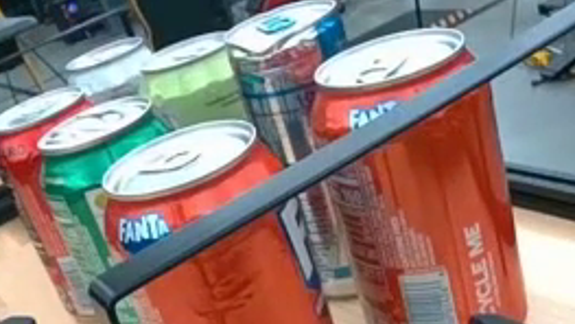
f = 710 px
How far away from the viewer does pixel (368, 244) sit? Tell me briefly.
Pixel (368, 244) sits 27.4 cm from the camera.

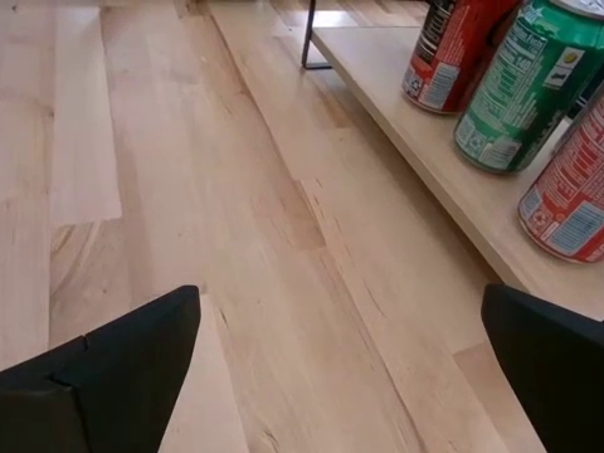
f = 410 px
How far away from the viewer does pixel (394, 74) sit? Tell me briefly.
Pixel (394, 74) sits 40.9 cm from the camera.

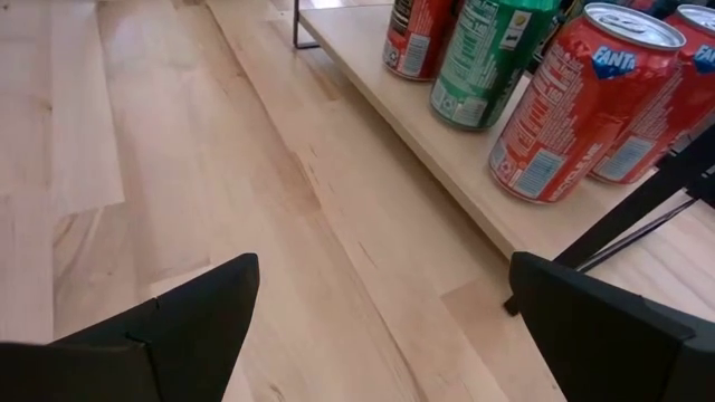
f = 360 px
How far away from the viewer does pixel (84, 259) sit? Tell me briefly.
Pixel (84, 259) sits 23.8 cm from the camera.

